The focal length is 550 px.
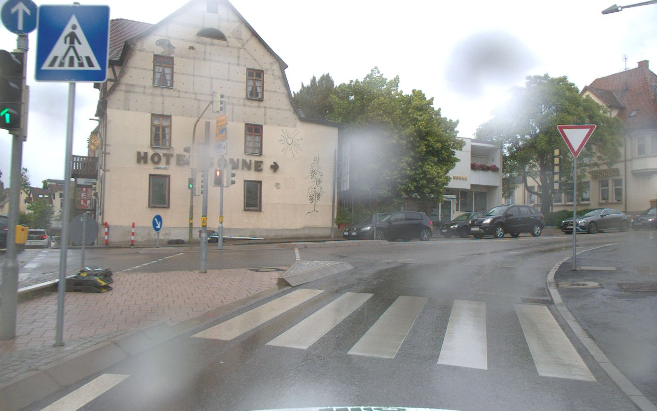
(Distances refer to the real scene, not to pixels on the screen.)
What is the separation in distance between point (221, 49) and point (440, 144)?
31.5 meters

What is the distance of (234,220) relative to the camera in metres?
30.5

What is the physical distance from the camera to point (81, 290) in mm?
4579

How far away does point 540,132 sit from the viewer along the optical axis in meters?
44.5

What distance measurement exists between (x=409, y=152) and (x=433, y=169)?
182 centimetres

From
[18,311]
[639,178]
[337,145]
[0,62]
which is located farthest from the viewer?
[639,178]

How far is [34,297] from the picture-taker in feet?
14.2

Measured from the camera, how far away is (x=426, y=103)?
35577 mm

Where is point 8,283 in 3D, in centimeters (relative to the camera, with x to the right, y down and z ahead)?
(-254, 60, 432)

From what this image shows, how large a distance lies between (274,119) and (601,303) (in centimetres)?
2508

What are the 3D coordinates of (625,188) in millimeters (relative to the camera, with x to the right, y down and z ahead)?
(25962, -1115, 49172)

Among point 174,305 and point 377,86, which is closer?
point 174,305

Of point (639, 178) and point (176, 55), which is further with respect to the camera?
point (639, 178)

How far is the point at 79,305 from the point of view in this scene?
4.56m

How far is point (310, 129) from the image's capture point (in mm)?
32767

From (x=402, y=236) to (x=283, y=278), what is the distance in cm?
1649

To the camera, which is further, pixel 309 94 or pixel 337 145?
pixel 309 94

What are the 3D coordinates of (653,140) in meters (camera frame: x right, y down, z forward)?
(27.25, -4.98, 47.13)

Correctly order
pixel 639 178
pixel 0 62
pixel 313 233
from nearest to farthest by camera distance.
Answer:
pixel 0 62 → pixel 313 233 → pixel 639 178

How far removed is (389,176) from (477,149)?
15.6 metres

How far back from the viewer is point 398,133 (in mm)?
35077

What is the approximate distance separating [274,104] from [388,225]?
10.6 m

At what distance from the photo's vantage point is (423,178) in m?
35.6
